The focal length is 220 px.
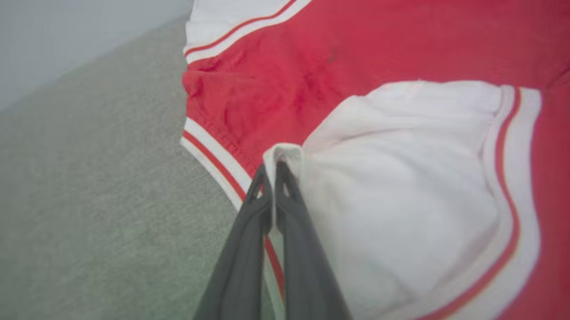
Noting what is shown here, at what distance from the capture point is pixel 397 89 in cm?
14.1

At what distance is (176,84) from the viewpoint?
17.9cm

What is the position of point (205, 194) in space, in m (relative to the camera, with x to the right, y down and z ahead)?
(-0.046, 0.024, 0.125)

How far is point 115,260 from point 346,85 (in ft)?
0.577

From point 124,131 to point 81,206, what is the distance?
59 mm

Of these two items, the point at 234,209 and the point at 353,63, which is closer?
the point at 234,209

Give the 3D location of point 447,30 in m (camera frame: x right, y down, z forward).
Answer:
(0.119, -0.090, 0.154)

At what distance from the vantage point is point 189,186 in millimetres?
129

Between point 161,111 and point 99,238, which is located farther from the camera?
point 161,111

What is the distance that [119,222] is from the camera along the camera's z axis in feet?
0.411

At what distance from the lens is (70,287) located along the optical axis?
11.2 cm

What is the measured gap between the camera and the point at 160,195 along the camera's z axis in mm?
129

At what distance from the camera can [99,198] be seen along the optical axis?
13.6 cm

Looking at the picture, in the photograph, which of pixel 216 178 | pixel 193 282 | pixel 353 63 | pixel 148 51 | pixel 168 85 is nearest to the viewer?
pixel 193 282

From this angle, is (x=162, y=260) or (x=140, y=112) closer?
(x=162, y=260)

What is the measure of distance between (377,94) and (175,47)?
194 mm

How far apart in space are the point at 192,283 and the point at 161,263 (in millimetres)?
21

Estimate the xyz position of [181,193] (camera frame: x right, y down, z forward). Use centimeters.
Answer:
(-6.2, 2.4, 12.8)

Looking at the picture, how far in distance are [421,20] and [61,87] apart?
357mm

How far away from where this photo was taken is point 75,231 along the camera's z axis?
0.128 meters

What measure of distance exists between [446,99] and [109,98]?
0.868ft

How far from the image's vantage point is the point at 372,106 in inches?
5.51

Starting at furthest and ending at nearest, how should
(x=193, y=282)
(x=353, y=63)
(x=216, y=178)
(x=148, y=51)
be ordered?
(x=148, y=51) → (x=353, y=63) → (x=216, y=178) → (x=193, y=282)
